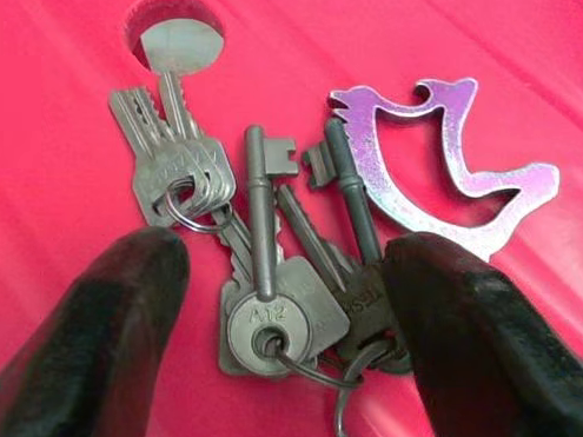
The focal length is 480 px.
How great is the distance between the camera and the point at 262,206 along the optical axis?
116 mm

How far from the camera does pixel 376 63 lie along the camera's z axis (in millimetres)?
141

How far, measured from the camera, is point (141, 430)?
0.235ft

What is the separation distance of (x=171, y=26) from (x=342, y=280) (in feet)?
0.331

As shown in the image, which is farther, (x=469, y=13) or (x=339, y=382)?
(x=469, y=13)

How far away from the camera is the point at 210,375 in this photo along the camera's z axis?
11.3 centimetres

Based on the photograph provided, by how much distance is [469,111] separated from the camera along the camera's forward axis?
13.6 centimetres

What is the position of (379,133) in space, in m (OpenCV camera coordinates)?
(0.025, -0.024, 0.135)

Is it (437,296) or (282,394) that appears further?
(282,394)

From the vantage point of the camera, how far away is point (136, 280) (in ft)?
0.239

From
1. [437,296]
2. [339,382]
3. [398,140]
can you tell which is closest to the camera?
[437,296]

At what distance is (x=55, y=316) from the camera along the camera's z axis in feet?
0.207

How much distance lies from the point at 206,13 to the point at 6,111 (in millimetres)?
67

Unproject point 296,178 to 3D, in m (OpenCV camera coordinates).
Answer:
(0.001, -0.011, 0.129)

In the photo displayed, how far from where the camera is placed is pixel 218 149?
0.122 meters

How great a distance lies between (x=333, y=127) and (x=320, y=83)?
0.84 inches

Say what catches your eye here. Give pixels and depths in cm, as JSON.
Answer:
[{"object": "purple bird-shaped clip", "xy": [444, 171], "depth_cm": 13.0}]

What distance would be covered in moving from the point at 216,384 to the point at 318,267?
0.037 metres
